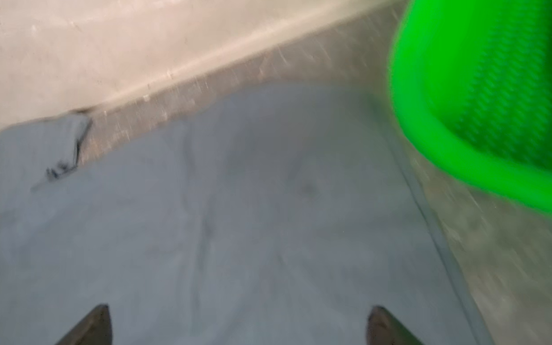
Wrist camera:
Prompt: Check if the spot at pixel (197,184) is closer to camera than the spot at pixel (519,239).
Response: No.

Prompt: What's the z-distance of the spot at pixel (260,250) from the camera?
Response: ~26.1 cm.

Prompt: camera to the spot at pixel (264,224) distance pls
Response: ~26.7 cm.

